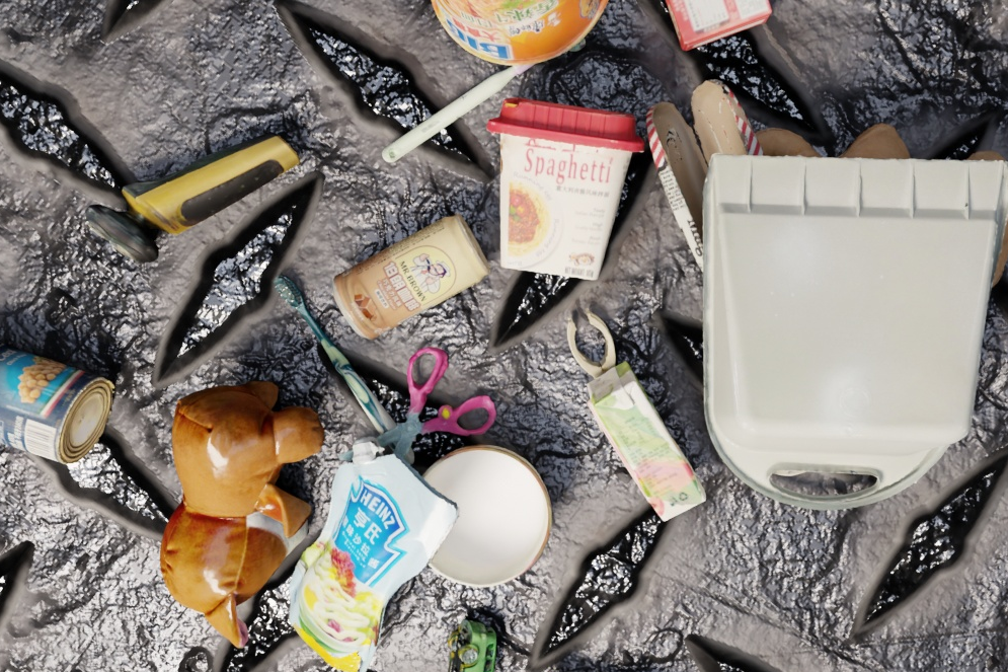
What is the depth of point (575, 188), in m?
0.663
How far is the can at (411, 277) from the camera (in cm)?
74.5
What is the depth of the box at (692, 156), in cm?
73.7
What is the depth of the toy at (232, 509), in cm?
74.1
